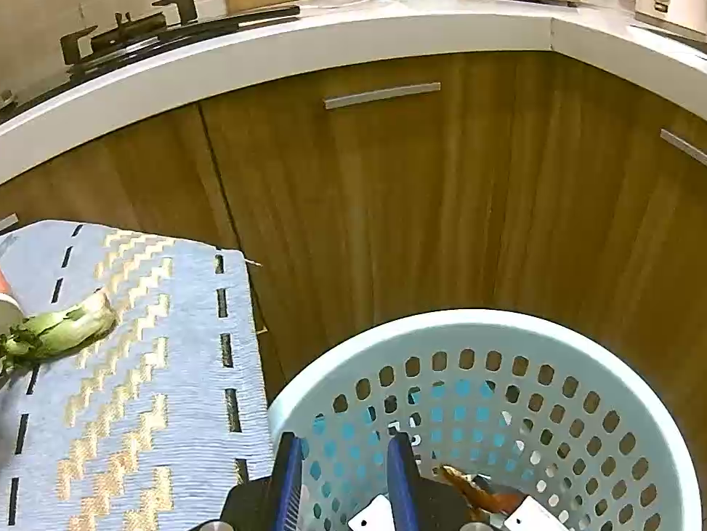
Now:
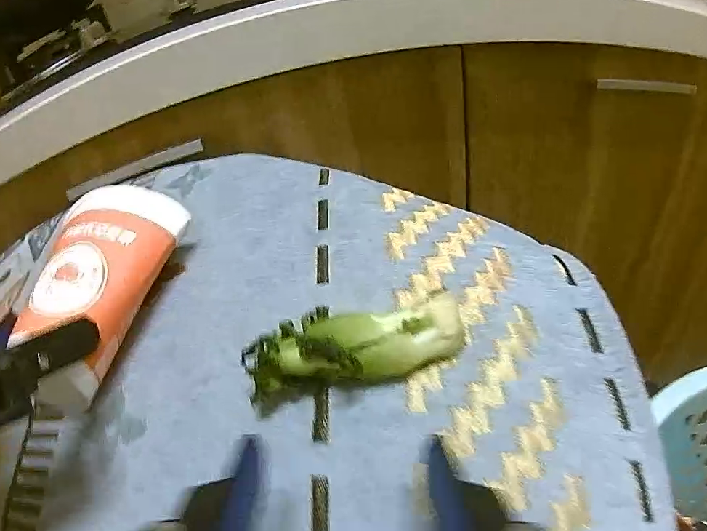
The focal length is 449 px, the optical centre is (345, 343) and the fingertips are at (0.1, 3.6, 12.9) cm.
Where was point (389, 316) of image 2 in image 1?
[62, 312]
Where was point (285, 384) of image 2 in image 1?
[16, 363]
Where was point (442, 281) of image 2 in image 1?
[117, 287]
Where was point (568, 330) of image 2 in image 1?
[202, 305]
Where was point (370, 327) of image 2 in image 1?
[50, 320]
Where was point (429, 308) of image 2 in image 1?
[84, 302]
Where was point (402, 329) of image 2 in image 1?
[66, 318]
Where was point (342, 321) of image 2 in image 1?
[37, 319]
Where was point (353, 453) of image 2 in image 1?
[43, 398]
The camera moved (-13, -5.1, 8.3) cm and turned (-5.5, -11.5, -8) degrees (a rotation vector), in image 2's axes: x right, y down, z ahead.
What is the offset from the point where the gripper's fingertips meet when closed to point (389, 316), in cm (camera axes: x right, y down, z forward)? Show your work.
Same point in image 1: (62, 312)
Lens distortion: too large to triangulate
Estimated depth ≈ 16.8 cm
Right of the camera = (x - centre x) · depth / focal length = (389 - 345) · 16.8 / 449 = 1.6 cm
Down from the camera = (y - centre y) · depth / focal length = (316 - 343) · 16.8 / 449 = -1.0 cm
From the fingertips = (right, down, depth) - fingertips = (1.6, -1.0, 16.8) - (0.1, 3.6, 12.9) = (1.5, -4.6, 3.9) cm
Between the fingers? no
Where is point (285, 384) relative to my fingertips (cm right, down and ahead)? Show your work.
Same point in image 1: (16, 363)
Lens distortion: too large to triangulate
Estimated depth ≈ 16.9 cm
Right of the camera = (x - centre x) · depth / focal length = (285 - 345) · 16.9 / 449 = -2.3 cm
Down from the camera = (y - centre y) · depth / focal length = (384 - 343) · 16.9 / 449 = 1.5 cm
From the fingertips = (right, down, depth) - fingertips = (-2.3, 1.5, 16.9) - (0.1, 3.6, 12.9) = (-2.4, -2.1, 4.0) cm
Between the fingers? no
